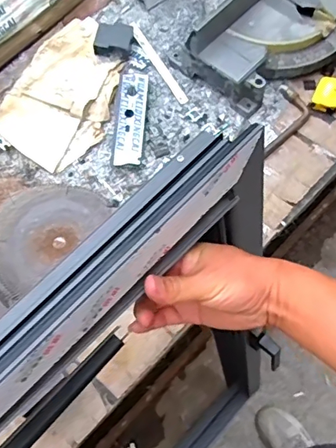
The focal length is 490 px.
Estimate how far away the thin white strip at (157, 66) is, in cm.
105.6
